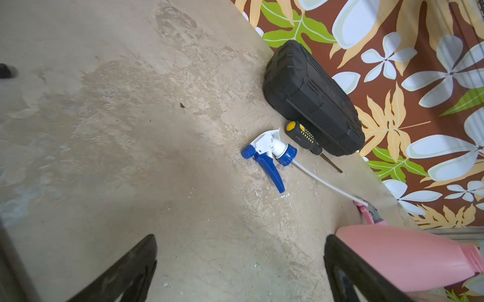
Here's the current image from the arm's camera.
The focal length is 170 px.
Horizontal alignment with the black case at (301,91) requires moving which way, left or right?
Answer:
right
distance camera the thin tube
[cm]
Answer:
31.3
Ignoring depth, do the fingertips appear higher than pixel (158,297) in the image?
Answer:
yes
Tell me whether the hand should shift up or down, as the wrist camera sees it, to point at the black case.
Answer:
up
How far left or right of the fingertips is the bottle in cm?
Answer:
right: 21.8
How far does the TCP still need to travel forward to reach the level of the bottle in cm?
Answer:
6.1
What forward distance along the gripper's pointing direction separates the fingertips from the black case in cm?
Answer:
22.0
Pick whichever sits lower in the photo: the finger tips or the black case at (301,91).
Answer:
the finger tips
